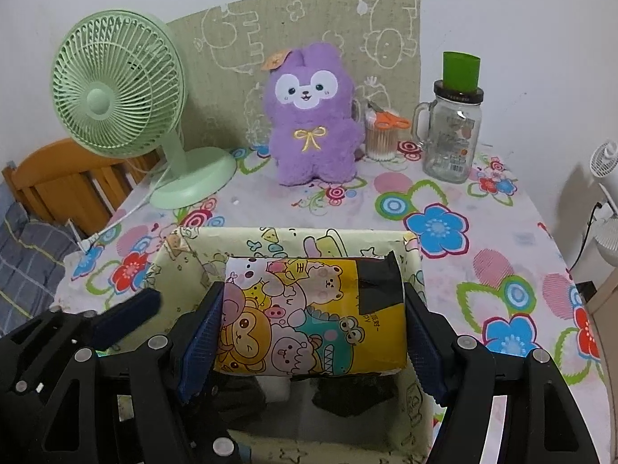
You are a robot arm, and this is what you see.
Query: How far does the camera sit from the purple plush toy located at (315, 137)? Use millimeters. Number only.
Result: 369
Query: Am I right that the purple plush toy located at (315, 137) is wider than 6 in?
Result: No.
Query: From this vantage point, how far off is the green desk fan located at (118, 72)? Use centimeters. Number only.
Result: 22.7
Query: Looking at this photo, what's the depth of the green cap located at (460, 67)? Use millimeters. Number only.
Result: 277
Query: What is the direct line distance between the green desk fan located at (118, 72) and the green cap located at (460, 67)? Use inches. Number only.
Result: 16.3
